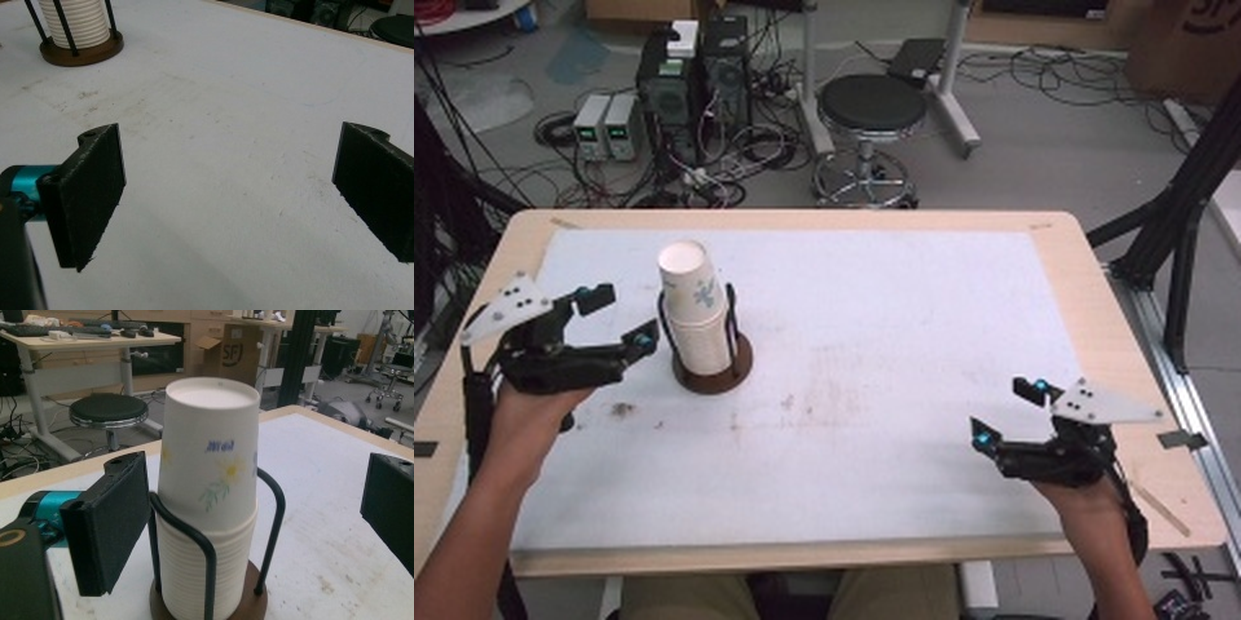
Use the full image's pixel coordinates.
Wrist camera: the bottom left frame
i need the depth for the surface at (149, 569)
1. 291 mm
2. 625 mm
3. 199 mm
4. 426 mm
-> 1.
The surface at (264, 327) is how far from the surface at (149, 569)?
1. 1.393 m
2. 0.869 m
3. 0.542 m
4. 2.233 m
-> 4.
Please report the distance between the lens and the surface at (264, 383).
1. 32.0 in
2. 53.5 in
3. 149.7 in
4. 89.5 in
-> 4.
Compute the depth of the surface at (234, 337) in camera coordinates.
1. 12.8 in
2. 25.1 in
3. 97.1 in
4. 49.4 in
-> 3.
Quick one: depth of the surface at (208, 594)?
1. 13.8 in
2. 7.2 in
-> 2.
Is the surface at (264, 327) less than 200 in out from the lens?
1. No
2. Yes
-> 2.
